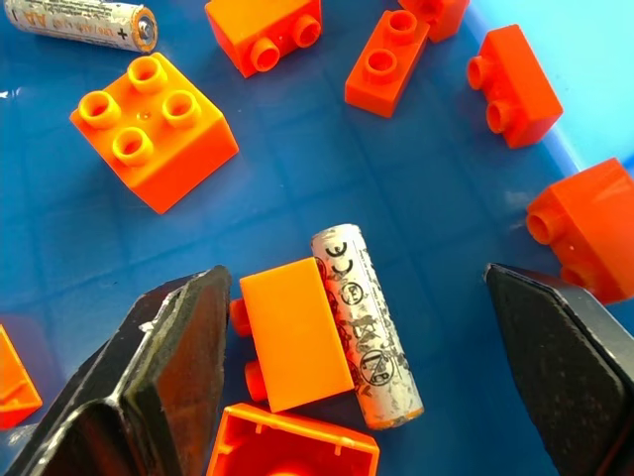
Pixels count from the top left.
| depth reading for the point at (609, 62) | 11.6 cm |
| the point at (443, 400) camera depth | 9.4 cm |
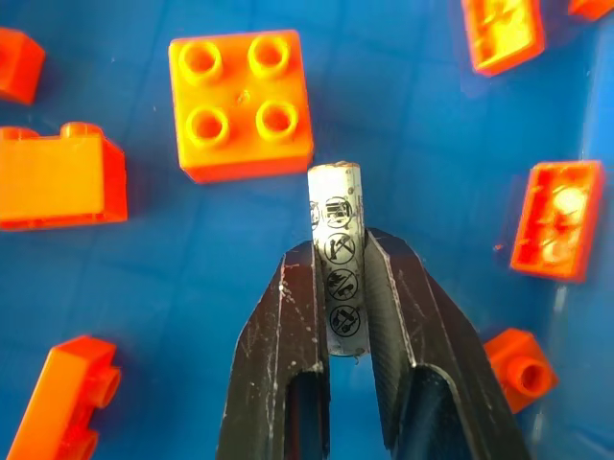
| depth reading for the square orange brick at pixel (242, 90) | 9.0 cm |
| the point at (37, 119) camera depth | 10.4 cm |
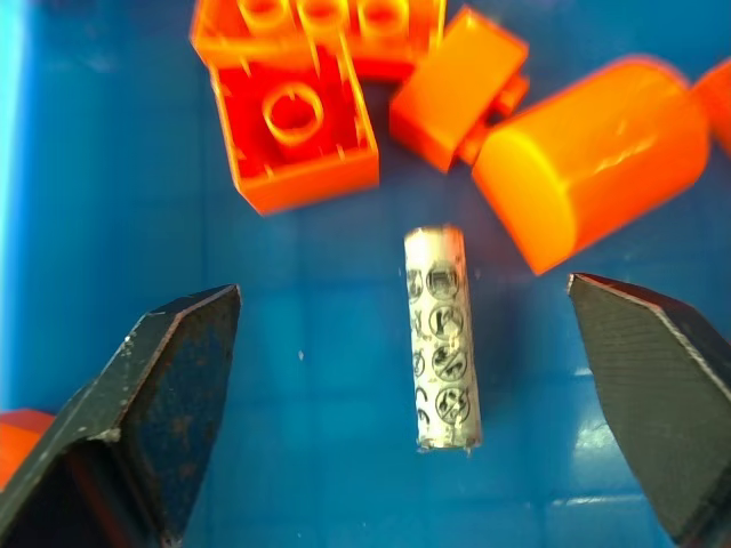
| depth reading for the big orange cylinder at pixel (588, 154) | 8.4 cm |
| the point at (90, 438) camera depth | 5.4 cm |
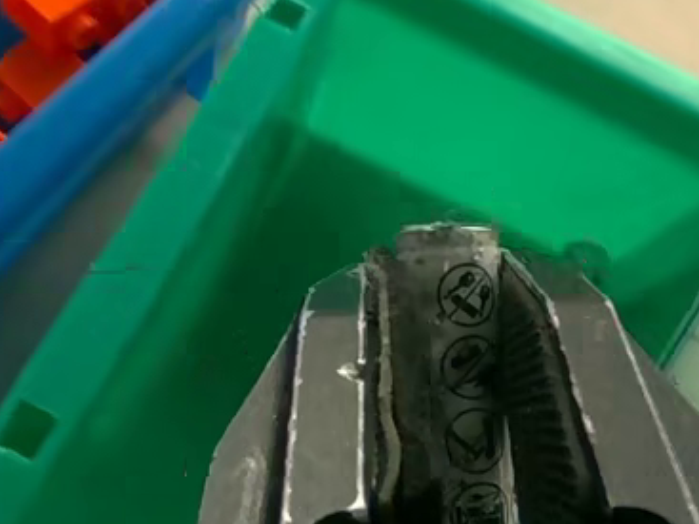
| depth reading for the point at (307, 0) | 14.4 cm |
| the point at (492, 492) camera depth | 9.3 cm |
